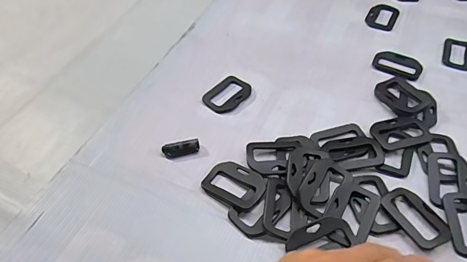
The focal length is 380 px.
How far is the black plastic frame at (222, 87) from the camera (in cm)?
46.7
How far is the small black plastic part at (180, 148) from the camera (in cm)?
40.8
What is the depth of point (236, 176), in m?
0.372
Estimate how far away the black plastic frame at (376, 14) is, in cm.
57.2
